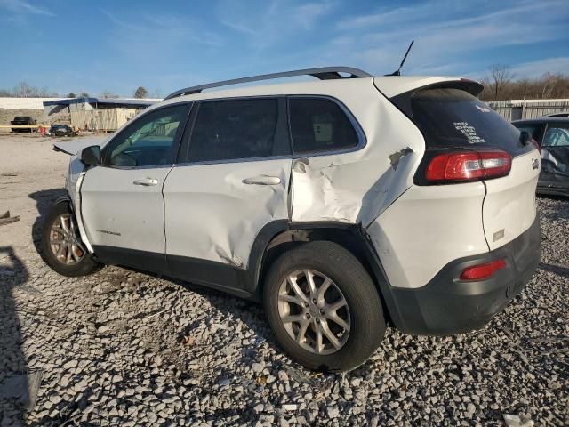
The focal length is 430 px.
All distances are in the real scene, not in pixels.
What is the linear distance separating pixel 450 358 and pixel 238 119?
2266 millimetres

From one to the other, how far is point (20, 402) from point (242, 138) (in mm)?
2160

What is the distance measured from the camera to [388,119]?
253 cm

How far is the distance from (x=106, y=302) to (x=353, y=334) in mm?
2396

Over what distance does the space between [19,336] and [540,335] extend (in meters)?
3.91

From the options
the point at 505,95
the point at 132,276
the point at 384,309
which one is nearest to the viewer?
the point at 384,309

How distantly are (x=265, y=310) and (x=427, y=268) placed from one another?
118 cm

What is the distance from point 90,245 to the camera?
4.13 metres

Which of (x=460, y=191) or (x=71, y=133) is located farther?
(x=71, y=133)

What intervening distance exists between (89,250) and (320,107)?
8.97ft

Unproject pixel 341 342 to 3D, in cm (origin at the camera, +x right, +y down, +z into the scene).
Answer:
(36, 80, 267)

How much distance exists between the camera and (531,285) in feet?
13.4

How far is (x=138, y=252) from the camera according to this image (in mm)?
3701

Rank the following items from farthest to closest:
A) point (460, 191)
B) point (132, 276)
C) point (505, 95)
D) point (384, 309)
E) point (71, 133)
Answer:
point (505, 95) → point (71, 133) → point (132, 276) → point (384, 309) → point (460, 191)

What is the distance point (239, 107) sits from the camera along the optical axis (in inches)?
126

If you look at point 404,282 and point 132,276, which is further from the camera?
point 132,276

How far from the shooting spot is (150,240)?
3.57m

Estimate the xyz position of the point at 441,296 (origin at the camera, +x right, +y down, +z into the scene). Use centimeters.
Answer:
(87, 46, 238)

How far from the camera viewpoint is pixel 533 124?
8.23 metres

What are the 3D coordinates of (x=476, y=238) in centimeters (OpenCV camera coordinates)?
(105, 14, 232)

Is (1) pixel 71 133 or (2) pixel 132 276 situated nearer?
(2) pixel 132 276

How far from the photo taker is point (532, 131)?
26.8 feet

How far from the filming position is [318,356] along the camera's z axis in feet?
9.02
